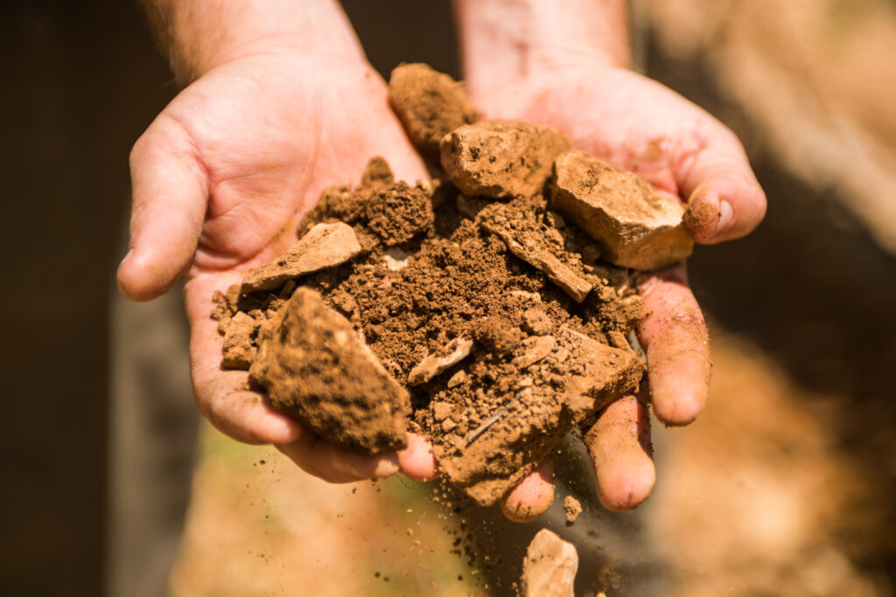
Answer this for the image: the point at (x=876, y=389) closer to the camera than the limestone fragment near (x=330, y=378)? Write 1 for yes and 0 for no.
0
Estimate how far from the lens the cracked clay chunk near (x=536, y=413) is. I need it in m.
I'd estimate 0.275 m.
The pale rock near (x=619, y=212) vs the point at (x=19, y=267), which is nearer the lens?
the pale rock near (x=619, y=212)
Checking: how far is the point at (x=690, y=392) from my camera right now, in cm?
It's roughly 28.0 cm from the lens.
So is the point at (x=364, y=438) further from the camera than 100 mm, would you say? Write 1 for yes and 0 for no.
1
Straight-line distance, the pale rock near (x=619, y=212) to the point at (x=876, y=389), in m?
0.238 m or so.
